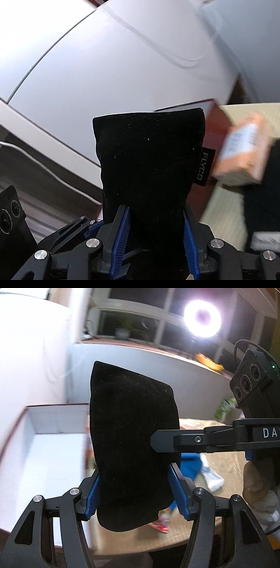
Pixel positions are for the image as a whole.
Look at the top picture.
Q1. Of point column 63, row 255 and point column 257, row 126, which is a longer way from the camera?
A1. Probably point column 257, row 126.

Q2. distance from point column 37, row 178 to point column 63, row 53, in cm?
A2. That's roughly 33.4 centimeters.

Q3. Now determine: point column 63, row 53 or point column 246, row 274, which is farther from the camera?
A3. Point column 63, row 53 sits farther back.

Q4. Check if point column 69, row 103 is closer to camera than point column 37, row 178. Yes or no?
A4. Yes.

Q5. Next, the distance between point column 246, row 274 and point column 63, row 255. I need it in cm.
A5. It comes to 8.7 centimeters.

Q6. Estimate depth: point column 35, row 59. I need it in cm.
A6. Roughly 30.3 centimeters.

